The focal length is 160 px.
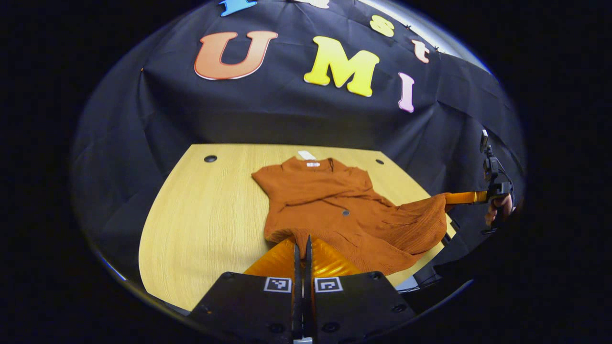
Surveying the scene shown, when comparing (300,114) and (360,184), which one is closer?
(360,184)

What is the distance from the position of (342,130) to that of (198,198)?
0.70 m

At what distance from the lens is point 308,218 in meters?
0.36

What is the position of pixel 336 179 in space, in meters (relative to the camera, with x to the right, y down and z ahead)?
(0.102, 0.015, 0.489)

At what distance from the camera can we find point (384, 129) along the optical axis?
0.79 m

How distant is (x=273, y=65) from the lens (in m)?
0.43

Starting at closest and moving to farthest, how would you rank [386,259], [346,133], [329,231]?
[386,259] < [329,231] < [346,133]

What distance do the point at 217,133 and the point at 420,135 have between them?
132.8 centimetres

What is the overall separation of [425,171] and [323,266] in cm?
127.3

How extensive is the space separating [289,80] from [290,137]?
0.30 m

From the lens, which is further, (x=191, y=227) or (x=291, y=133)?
(x=291, y=133)

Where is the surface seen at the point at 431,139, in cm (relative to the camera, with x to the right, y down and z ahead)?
(96.2, -31.3, 83.8)

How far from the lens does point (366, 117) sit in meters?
0.70

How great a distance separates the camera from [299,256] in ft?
0.33

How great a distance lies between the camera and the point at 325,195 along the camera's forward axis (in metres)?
0.42

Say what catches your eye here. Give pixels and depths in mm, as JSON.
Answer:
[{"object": "wooden table", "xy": [201, 215], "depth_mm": 291}]

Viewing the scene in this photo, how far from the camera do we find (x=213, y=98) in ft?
1.46

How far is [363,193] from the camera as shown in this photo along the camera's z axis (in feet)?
1.53
